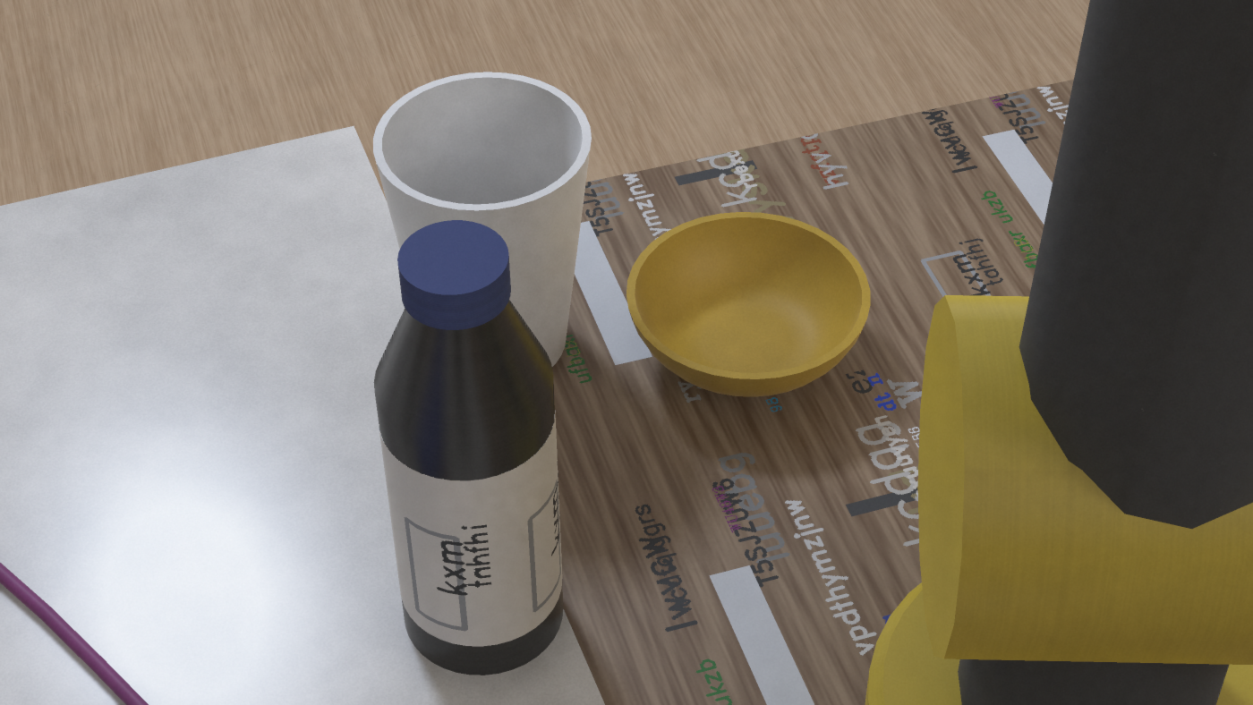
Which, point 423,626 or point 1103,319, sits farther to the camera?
point 423,626

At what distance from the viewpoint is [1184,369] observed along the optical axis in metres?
0.454

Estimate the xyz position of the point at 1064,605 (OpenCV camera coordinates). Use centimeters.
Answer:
(10.6, 6.1, 50.4)

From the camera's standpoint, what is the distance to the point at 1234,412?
1.517ft

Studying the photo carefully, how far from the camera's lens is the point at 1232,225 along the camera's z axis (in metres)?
0.420

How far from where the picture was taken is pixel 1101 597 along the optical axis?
1.649 feet

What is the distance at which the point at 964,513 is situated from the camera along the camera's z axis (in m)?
0.496

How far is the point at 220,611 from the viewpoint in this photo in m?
0.671

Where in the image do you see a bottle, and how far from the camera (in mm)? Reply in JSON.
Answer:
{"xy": [470, 457], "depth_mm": 582}

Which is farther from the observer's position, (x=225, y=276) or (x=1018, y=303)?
(x=225, y=276)

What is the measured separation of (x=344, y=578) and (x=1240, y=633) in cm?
29.6

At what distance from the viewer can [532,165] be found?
2.410 feet

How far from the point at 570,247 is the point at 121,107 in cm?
128.0

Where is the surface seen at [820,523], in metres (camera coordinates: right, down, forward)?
(0.065, 0.057, 0.699)

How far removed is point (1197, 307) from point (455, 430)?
0.717ft

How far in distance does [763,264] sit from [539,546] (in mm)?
190

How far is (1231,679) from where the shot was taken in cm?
61.0

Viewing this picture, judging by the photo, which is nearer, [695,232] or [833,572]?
[833,572]
